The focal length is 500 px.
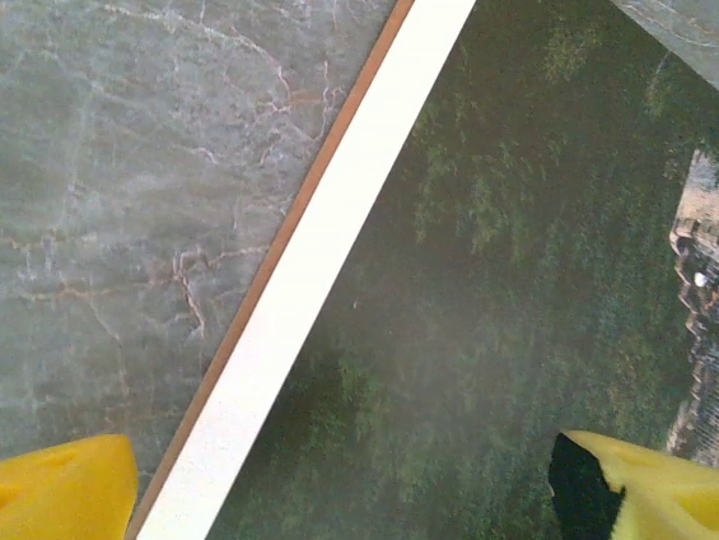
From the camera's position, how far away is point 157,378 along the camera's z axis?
0.123 m

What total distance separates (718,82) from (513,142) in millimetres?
94

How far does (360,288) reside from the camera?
0.457 feet

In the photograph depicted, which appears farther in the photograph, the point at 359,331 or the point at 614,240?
the point at 614,240

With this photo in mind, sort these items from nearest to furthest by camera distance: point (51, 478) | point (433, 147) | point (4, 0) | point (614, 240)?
point (51, 478) → point (4, 0) → point (433, 147) → point (614, 240)

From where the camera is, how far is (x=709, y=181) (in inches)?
7.26

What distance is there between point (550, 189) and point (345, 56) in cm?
7.6

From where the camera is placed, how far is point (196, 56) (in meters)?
0.126

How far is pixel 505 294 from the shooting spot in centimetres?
15.5

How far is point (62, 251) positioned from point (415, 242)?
0.301ft

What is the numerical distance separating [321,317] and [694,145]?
0.486 ft

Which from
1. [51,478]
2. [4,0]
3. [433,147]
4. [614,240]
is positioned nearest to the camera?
[51,478]

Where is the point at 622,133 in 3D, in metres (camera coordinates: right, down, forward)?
(0.088, -0.046, 0.171)

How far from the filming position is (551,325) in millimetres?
161

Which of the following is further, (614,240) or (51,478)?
(614,240)

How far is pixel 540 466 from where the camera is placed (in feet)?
0.524

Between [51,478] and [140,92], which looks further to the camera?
[140,92]

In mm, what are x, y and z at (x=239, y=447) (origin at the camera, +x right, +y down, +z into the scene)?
(-31, 46, 128)

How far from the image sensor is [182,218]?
12.5 centimetres

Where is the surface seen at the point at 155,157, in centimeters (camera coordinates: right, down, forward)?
(-5.1, -2.8, 12.3)

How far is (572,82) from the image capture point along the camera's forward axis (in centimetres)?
16.4
